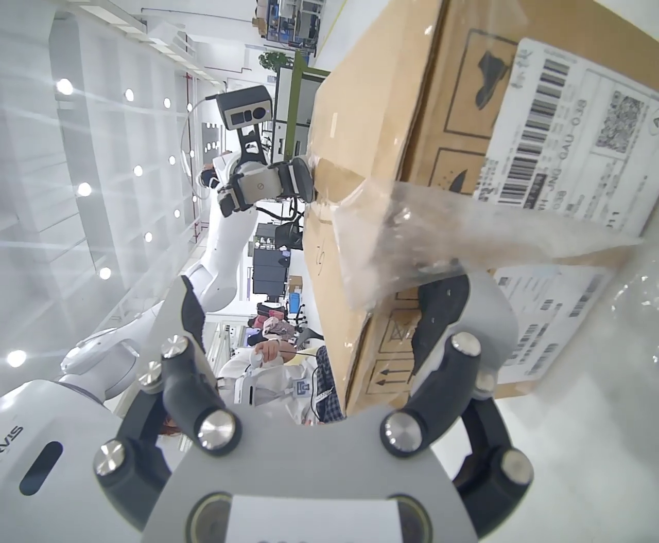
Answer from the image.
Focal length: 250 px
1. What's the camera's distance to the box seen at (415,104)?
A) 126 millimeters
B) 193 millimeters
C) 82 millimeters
C
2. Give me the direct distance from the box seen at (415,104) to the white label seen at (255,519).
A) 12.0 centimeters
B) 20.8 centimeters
A
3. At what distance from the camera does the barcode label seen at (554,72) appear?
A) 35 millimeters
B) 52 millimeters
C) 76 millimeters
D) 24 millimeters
C
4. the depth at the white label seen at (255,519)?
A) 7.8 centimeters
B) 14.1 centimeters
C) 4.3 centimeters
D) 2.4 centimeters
C
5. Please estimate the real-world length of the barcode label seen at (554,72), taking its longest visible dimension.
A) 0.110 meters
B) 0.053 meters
B
